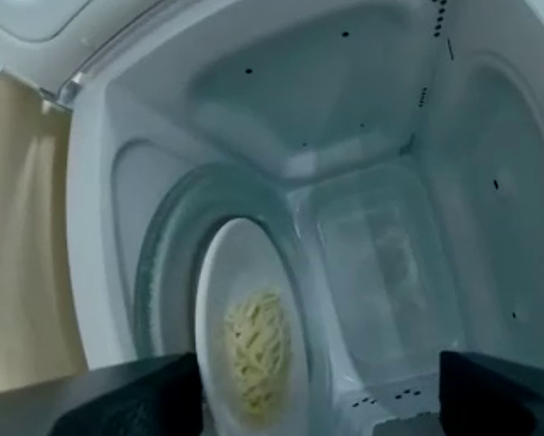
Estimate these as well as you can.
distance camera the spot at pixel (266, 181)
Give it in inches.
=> 11.2
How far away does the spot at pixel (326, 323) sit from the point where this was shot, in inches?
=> 12.4
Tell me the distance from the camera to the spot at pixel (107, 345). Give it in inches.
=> 3.7
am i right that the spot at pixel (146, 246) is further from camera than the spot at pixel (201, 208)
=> No
